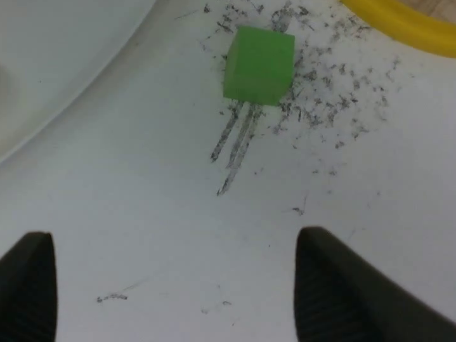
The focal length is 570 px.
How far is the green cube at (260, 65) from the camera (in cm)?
35.1
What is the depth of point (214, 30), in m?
0.391
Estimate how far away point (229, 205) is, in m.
0.344
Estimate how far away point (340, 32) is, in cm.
40.0
